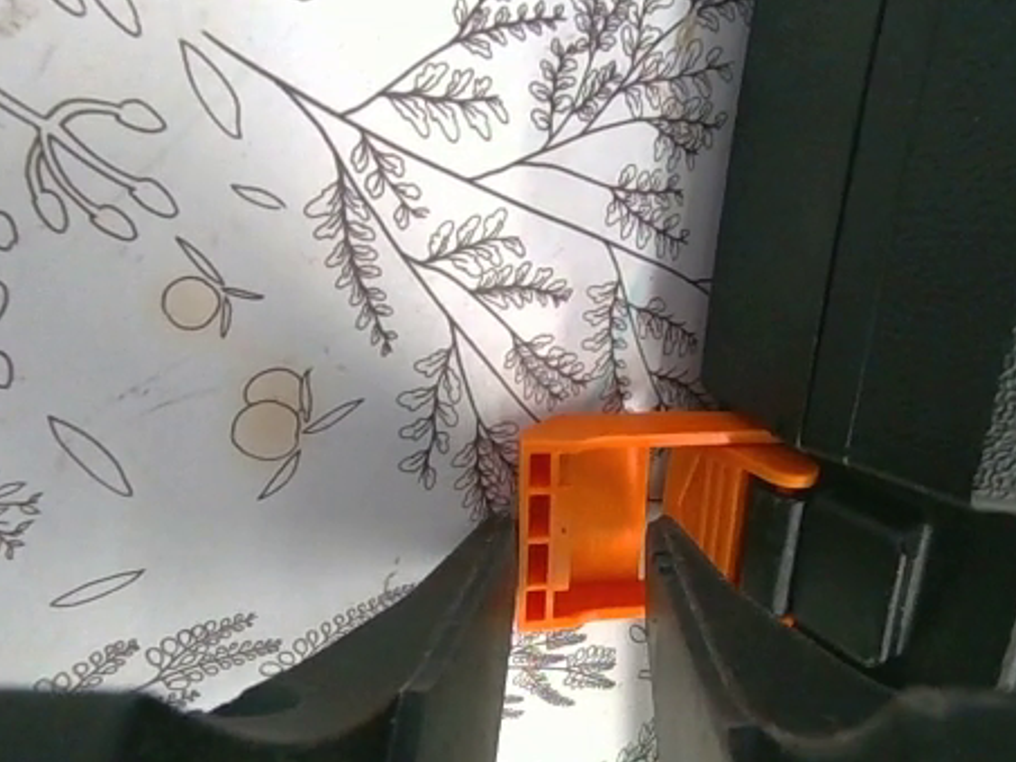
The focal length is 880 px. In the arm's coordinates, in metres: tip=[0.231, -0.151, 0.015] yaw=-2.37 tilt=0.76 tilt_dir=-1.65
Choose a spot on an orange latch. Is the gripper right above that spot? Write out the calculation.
Orange latch: at (583, 461)
Going straight down, the gripper lands at: (575, 531)
Error right in the picture ~ 0.004 m
Error up in the picture ~ 0.011 m
Picture right, in the arm's axes = (cos(yaw), sin(yaw)) = (cos(-2.37), sin(-2.37)) = (-0.717, -0.697)
Picture up, in the arm's axes = (-sin(yaw), cos(yaw)) = (0.697, -0.717)
Move = error right * picture right + error up * picture up = 0.004 * (-0.717, -0.697) + 0.011 * (0.697, -0.717) = (0.005, -0.011) m
New position = tip + move = (0.231, -0.151) + (0.005, -0.011) = (0.236, -0.162) m
Distance to move = sqrt(0.005**2 + (-0.011)**2) = 0.012 m
Lined up (within 0.02 m)? 0.012 < 0.02, so yes
